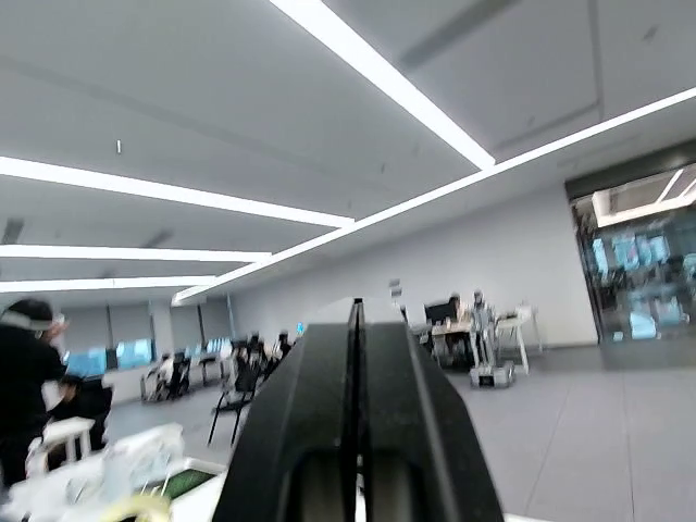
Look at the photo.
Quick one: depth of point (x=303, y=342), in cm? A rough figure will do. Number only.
7

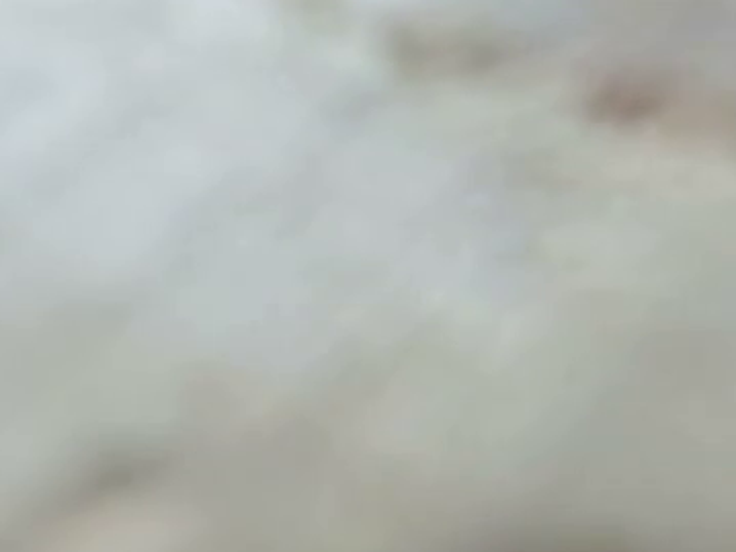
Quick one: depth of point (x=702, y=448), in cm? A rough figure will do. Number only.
8

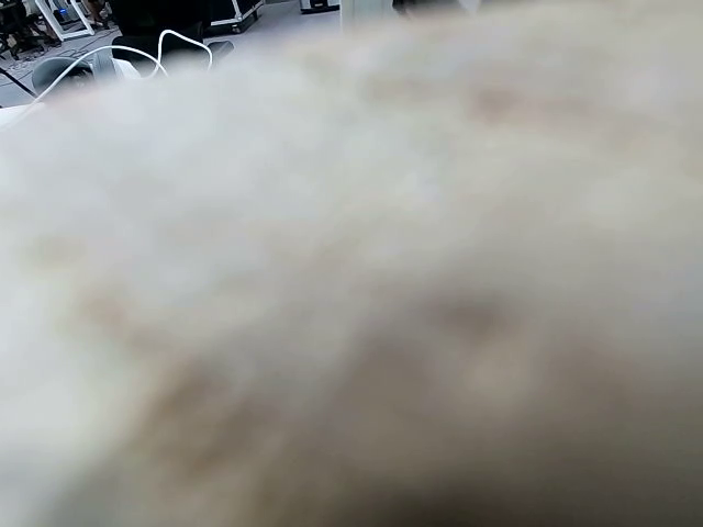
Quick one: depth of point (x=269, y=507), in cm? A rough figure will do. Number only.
6

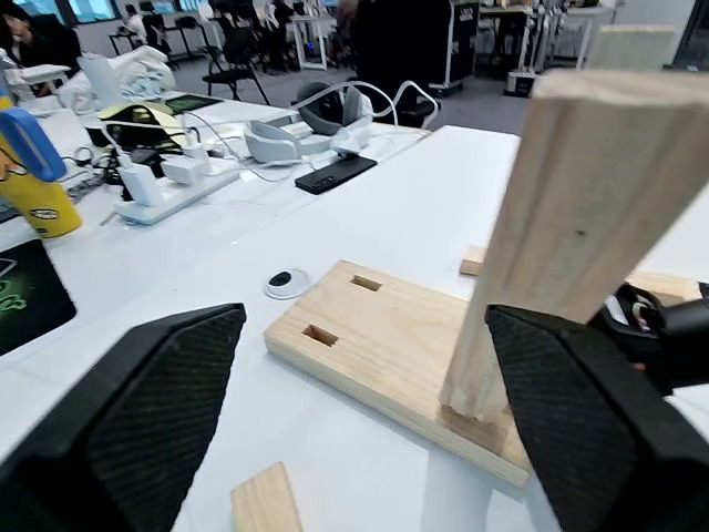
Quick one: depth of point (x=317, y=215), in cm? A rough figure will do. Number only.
47

